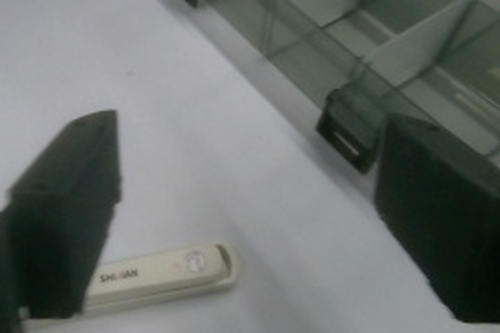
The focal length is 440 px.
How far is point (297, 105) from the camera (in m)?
0.192
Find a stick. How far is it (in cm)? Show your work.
Location: (160, 269)
Edges: (153, 254), (162, 302)
Size in pixels = sqrt((162 - 153)^2 + (302 - 254)^2) = 49 px
Real size: about 1.5 cm
Distance from the camera = focal length * real size / size in pixels = 440 * 1.5 / 49 = 13.5 cm
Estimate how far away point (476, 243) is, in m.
0.069
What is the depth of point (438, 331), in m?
0.139
